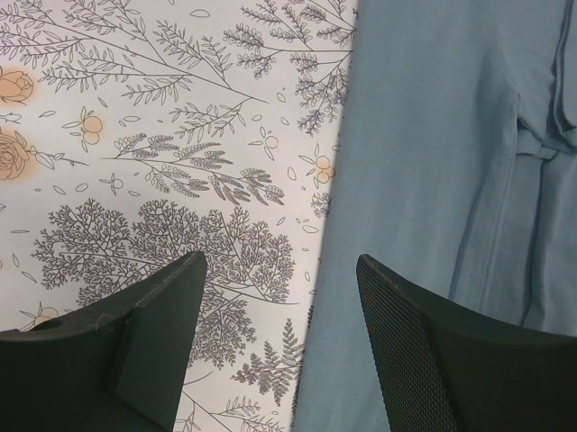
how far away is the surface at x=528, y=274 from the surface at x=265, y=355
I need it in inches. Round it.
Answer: 8
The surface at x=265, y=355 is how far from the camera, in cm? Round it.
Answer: 24
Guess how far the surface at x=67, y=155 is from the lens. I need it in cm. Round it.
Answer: 20
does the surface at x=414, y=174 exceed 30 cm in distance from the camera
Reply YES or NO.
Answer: NO
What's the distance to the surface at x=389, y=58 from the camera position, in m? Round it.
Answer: 0.24
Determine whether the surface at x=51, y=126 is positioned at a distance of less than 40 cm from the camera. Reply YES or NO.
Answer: YES
